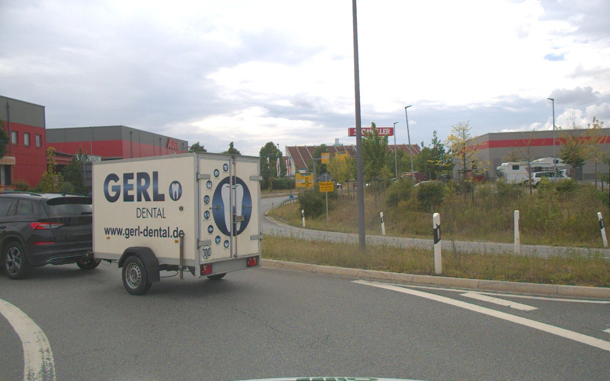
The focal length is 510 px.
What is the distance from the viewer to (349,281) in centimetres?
881

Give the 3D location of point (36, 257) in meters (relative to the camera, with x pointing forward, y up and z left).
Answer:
(9.57, -1.25, 5.10)

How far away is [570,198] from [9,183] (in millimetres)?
23369

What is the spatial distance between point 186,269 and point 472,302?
4.56 metres

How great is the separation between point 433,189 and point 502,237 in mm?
9816

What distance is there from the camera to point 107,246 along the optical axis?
28.4 feet

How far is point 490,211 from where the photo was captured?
23948 mm

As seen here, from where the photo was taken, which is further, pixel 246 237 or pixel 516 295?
pixel 246 237

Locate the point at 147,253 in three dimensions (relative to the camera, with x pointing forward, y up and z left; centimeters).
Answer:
(785, -97, 249)

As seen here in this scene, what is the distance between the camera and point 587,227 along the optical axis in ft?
64.1

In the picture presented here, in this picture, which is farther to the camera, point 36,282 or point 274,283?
point 36,282

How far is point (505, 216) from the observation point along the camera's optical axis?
2235 cm

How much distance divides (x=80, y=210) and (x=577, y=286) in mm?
8631

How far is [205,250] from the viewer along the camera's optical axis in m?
7.41

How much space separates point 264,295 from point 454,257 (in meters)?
3.94

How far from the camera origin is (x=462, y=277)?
8.22m

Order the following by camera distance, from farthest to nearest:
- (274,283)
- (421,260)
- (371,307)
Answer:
(421,260)
(274,283)
(371,307)

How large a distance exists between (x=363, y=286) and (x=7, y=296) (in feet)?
18.8

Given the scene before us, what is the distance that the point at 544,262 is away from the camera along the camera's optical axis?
391 inches

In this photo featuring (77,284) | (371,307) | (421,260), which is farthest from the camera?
(421,260)

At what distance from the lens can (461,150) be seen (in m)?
28.1

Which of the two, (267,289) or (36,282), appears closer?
(267,289)

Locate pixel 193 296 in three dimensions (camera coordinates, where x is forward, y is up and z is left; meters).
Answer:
(7.70, -1.56, 1.75)
